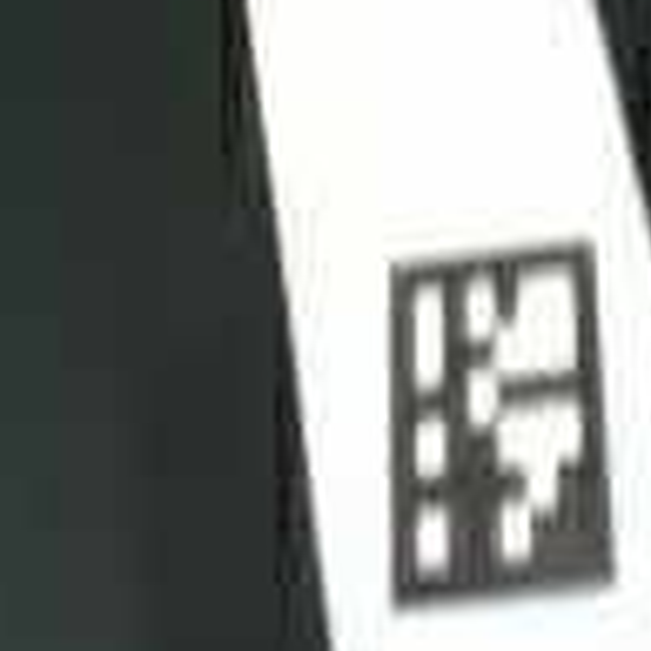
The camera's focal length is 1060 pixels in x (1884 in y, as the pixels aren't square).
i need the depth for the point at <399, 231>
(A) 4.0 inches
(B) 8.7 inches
A
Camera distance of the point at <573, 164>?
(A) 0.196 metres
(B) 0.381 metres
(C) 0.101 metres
C
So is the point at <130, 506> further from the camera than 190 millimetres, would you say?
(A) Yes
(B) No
B
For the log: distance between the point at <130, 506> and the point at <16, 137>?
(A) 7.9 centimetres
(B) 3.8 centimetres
B
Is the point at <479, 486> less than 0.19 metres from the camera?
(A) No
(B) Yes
B
